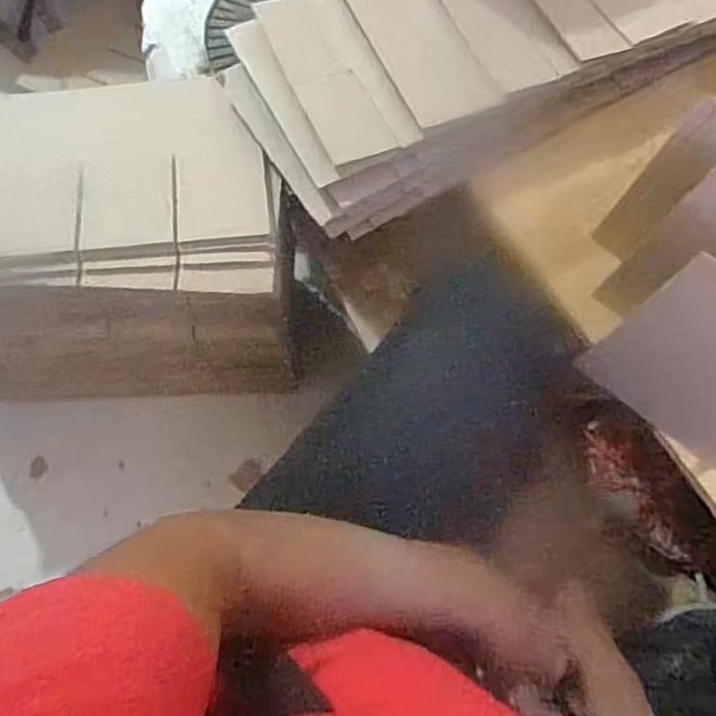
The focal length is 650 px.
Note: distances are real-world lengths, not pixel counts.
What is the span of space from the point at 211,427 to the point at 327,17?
1.904ft

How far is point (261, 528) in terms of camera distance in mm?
392

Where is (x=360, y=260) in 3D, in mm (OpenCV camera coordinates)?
(2, -122, 798)

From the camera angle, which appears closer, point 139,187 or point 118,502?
point 139,187

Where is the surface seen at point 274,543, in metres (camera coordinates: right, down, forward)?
(-0.051, 0.109, 0.394)

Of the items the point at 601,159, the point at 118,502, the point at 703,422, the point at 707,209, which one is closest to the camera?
the point at 707,209

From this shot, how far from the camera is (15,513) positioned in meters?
0.964

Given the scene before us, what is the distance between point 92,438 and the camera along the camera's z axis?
0.939m

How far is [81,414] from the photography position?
0.943 meters

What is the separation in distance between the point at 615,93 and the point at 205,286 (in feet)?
1.751

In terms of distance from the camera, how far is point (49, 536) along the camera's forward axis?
3.125ft

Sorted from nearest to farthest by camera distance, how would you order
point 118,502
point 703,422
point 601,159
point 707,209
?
point 707,209 → point 703,422 → point 601,159 → point 118,502

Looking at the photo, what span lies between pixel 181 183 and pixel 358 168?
7.48 inches

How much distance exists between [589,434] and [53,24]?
123.2 centimetres

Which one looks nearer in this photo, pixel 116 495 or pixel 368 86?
pixel 368 86

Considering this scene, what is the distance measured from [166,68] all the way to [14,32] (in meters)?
0.516

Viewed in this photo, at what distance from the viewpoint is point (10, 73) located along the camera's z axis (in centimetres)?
119.2

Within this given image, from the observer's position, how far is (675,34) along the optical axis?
743mm

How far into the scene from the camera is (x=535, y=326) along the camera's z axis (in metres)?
0.645

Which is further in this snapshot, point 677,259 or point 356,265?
point 356,265

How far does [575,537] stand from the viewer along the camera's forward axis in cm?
58.6

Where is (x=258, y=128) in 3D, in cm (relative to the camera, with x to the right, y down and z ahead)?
(-10.7, -24.4, 66.3)

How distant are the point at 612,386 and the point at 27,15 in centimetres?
124.1
